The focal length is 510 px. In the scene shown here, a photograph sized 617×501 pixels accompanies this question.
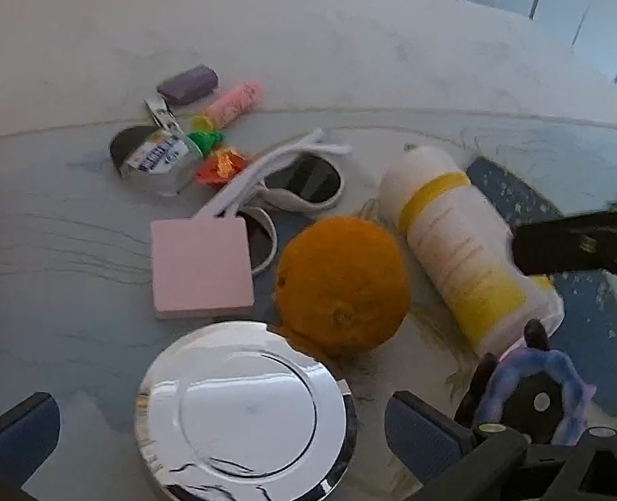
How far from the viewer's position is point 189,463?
0.477ft

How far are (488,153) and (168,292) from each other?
253 mm

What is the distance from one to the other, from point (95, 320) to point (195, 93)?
0.178m

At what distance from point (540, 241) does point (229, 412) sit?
0.393ft

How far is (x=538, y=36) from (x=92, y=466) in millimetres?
680

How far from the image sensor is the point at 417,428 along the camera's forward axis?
0.116m

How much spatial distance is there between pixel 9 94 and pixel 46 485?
0.275 metres

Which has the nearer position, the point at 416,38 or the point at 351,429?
the point at 351,429

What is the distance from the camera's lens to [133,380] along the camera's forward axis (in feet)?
0.604

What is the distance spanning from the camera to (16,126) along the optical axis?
0.276 m

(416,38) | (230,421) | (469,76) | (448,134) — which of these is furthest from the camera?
(416,38)

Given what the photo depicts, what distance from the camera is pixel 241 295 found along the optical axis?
20.7 centimetres

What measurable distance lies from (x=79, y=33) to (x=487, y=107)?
34.7 centimetres

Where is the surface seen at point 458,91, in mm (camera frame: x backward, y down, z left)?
(-403, -133, -130)

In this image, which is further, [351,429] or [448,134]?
[448,134]

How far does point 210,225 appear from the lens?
217mm

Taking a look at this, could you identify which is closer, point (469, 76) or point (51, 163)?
point (51, 163)

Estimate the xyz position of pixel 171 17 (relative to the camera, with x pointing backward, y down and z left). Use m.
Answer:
(-0.411, -0.212, 0.116)

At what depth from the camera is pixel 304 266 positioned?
0.604 ft

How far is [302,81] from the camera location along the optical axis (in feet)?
1.185

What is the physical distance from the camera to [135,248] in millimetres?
229

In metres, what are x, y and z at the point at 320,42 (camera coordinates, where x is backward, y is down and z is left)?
(-0.416, -0.180, -0.015)

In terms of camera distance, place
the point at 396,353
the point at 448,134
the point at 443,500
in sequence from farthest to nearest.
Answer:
the point at 448,134 → the point at 396,353 → the point at 443,500
